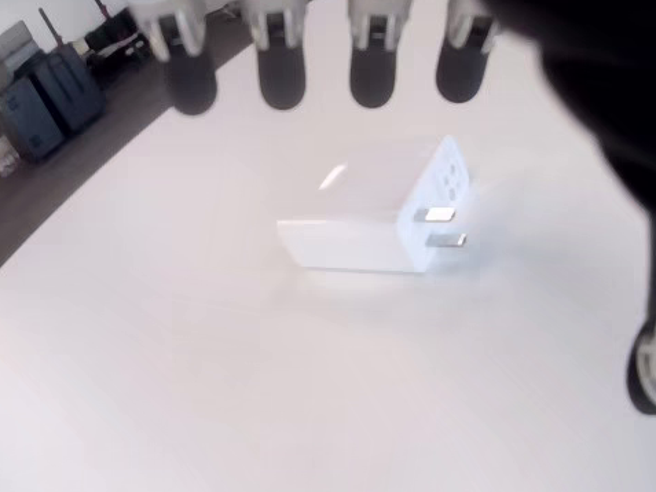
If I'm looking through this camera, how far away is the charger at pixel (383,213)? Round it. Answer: 21cm
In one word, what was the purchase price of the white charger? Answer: Unknown
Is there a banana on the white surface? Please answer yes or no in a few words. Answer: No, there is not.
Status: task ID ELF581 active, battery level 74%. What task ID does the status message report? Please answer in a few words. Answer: ELF581
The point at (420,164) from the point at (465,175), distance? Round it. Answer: 3cm
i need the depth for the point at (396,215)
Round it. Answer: 20cm
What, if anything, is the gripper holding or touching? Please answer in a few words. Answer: Nothing at all.
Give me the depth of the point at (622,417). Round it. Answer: 14cm
